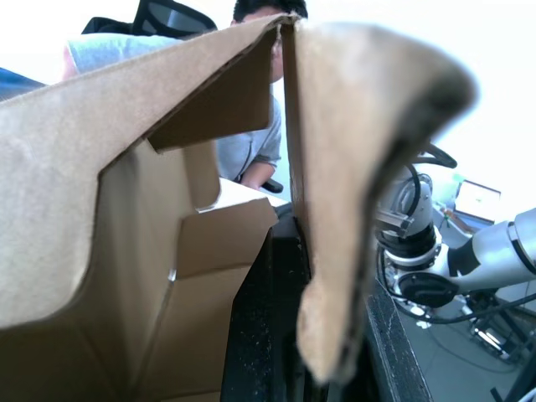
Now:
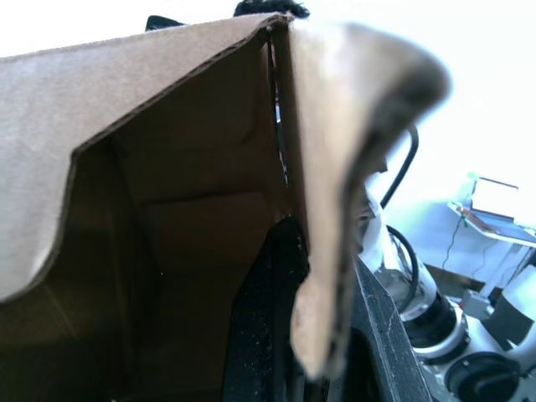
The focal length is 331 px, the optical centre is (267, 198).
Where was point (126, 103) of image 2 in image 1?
on the gripper
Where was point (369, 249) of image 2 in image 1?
hidden
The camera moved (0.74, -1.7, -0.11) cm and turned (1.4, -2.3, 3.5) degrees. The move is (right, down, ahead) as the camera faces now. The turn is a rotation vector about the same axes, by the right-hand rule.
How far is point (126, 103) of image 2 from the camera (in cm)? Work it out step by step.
Same point in image 1: it moves with the camera, so can't triangulate
Estimated depth: about 5.3 cm
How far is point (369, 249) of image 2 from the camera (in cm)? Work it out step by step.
Same point in image 1: hidden, so can't triangulate
Estimated depth: about 21.8 cm
